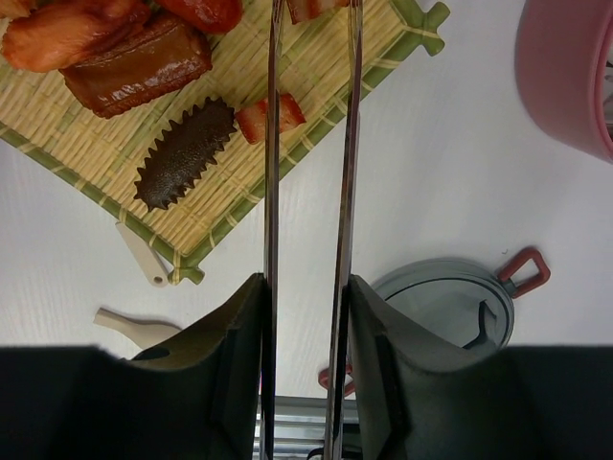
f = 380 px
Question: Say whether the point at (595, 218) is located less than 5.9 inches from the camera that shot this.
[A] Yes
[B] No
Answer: [B] No

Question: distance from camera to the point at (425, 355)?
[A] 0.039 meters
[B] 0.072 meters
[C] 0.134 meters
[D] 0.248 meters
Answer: [B] 0.072 meters

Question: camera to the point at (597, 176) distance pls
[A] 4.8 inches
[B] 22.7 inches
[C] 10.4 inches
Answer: [C] 10.4 inches

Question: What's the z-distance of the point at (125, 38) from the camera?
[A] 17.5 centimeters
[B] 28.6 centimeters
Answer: [A] 17.5 centimeters

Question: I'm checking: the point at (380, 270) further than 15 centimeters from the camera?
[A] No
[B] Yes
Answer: [B] Yes

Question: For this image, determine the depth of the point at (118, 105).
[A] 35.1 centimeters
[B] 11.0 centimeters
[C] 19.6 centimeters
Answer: [C] 19.6 centimeters

